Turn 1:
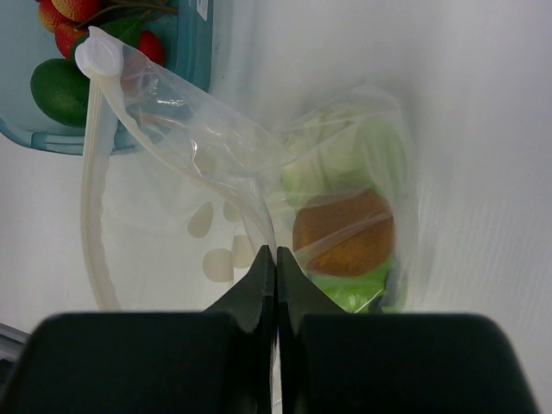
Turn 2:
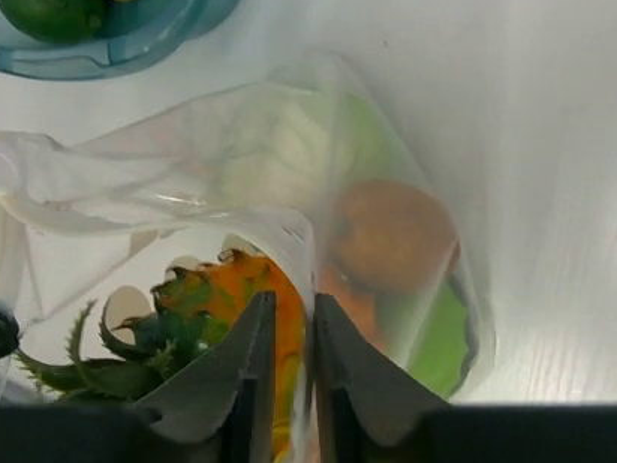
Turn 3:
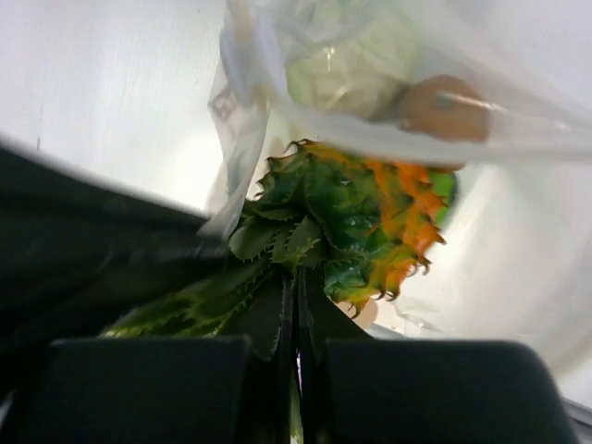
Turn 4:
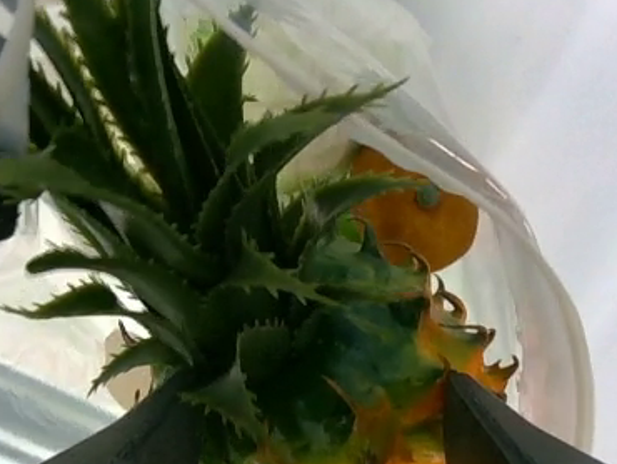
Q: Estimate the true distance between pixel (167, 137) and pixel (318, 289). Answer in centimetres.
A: 4.0 cm
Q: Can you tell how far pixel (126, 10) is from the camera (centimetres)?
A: 11.7 cm
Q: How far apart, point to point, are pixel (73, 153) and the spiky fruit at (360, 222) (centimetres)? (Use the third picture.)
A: 33.9 cm
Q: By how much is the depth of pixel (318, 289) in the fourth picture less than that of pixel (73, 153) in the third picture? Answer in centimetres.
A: 23.8 cm
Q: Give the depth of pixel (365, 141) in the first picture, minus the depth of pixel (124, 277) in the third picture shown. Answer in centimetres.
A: 22.5 cm
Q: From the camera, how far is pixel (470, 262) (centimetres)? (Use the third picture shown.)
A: 35.2 cm
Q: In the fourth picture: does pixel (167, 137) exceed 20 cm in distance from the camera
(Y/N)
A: N
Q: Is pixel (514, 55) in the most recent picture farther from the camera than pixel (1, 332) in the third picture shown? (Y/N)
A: Y
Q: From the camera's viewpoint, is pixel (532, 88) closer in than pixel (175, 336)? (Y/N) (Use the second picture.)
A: N
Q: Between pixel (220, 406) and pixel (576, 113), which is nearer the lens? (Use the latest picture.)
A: pixel (220, 406)
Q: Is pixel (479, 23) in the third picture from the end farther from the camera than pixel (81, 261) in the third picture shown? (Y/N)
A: Y
